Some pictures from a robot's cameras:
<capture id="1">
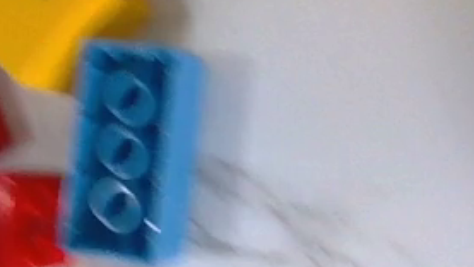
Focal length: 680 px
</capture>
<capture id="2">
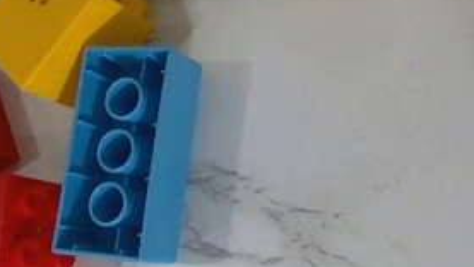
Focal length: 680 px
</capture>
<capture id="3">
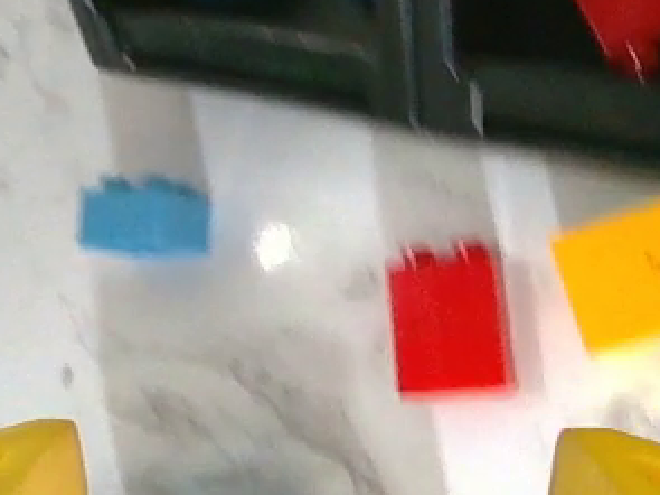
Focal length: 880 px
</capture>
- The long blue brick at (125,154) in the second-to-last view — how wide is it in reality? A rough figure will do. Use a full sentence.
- Width-wise, the long blue brick at (125,154) in the second-to-last view comes in at 0.04 m.
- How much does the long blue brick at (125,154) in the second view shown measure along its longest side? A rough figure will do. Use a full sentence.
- The object referred to as the long blue brick at (125,154) in the second view shown is roughly 0.06 m long.
